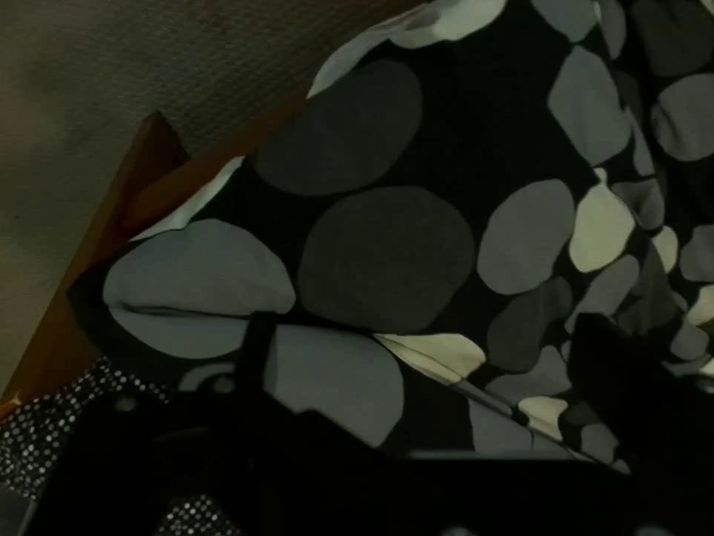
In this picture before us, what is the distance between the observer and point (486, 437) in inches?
18.02

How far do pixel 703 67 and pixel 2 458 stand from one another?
0.69m

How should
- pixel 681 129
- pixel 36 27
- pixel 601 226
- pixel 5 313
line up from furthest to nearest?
pixel 5 313
pixel 36 27
pixel 681 129
pixel 601 226

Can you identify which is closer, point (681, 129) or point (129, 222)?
point (681, 129)

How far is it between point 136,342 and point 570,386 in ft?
1.49

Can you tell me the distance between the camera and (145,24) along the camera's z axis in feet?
3.56

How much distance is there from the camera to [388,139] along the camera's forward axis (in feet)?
1.16

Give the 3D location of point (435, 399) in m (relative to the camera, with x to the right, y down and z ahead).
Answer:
(0.059, 0.100, 0.419)

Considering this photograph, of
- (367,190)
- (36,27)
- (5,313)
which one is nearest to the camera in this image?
(367,190)

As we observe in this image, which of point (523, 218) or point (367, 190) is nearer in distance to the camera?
point (367, 190)

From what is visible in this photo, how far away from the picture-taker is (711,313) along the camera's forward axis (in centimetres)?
67.7

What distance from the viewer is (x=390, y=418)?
1.274 ft

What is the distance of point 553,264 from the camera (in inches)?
17.57

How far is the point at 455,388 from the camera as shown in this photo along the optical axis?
1.500 ft

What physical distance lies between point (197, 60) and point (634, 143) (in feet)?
3.08

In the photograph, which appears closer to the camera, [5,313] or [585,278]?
[585,278]

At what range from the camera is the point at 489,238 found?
15.28 inches

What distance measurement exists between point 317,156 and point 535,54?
0.17 meters

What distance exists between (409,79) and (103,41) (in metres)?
0.98

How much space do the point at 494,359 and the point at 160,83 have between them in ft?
3.24

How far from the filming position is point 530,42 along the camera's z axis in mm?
383

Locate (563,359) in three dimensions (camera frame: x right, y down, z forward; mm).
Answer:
(202, 91, 554)

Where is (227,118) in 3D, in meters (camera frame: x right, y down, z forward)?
(-0.290, -0.333, 1.202)
